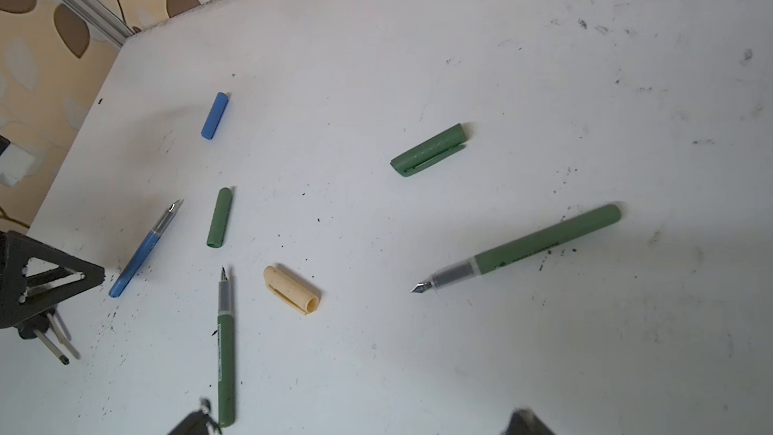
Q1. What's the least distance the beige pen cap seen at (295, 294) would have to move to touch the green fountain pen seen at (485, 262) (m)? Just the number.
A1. 0.077

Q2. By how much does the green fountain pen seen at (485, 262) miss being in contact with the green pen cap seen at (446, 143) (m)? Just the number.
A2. 0.078

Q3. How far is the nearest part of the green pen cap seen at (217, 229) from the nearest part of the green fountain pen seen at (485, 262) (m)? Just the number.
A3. 0.203

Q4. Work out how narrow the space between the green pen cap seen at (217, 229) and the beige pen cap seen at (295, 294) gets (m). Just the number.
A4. 0.077

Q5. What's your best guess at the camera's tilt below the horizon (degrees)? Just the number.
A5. 55

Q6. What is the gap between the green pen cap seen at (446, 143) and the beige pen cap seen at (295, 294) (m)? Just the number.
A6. 0.108

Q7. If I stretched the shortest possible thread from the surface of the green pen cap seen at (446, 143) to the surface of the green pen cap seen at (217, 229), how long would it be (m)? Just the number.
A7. 0.179

